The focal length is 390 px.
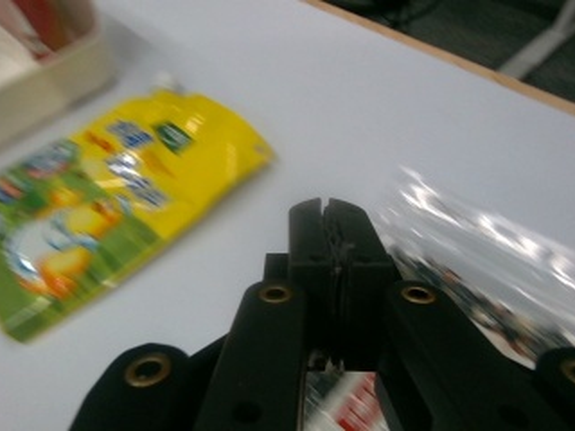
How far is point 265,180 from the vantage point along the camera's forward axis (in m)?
0.29

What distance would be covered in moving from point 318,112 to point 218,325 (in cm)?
19.0

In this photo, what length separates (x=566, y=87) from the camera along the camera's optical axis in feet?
4.11

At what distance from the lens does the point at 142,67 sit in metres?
0.38

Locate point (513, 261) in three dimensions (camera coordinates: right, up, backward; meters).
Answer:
(0.131, -0.027, -0.227)

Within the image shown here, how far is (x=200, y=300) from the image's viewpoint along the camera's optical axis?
23.6cm

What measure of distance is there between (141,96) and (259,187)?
15.8 centimetres

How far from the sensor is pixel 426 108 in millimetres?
317

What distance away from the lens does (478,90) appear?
0.33 meters

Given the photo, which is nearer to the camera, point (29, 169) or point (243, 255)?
point (243, 255)

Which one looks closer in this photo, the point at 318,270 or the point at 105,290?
the point at 318,270

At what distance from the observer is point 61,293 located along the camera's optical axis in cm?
22.9

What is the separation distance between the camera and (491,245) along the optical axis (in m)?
0.23

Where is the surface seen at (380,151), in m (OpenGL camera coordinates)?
(0.070, 0.048, -0.294)

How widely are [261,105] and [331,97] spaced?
6.0 cm

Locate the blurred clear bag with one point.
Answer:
(516, 297)

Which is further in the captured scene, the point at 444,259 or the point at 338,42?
the point at 338,42

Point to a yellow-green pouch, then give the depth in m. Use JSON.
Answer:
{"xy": [103, 196], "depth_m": 0.260}

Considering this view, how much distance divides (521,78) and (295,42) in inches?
46.94
